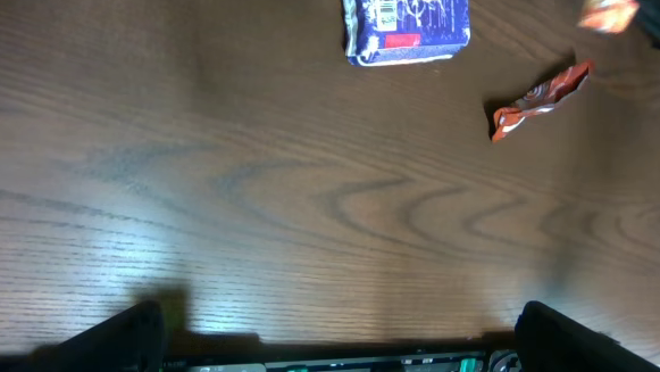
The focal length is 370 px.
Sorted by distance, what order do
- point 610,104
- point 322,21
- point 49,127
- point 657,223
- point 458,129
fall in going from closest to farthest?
point 49,127, point 322,21, point 458,129, point 610,104, point 657,223

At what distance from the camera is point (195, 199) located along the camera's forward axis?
1.133 ft

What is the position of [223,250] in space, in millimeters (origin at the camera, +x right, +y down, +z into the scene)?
(-104, 63, 360)

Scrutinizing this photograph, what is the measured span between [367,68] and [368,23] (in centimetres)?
6.4

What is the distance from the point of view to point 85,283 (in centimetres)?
32.0

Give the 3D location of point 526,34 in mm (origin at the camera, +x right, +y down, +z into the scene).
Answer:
(253, -195, 468)

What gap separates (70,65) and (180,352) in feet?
0.89

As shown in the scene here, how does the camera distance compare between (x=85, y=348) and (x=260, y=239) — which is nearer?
(x=85, y=348)

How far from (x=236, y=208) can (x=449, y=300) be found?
11.83 inches

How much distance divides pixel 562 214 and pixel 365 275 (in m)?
0.33

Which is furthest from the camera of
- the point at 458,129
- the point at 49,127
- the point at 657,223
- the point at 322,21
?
the point at 657,223

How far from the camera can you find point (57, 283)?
1.023 feet

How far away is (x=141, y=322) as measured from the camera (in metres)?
0.09

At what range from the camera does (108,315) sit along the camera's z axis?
0.33 metres

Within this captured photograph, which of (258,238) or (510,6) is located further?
(510,6)

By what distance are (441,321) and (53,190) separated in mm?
444

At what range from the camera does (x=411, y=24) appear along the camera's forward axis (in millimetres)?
344

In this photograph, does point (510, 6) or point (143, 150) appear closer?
point (143, 150)

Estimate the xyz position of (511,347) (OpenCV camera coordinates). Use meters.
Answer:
(0.265, 0.235, 0.525)

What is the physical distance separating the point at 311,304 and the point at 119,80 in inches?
11.13

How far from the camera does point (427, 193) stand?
17.39 inches

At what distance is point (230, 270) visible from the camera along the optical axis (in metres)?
0.36

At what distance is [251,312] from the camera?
14.88 inches
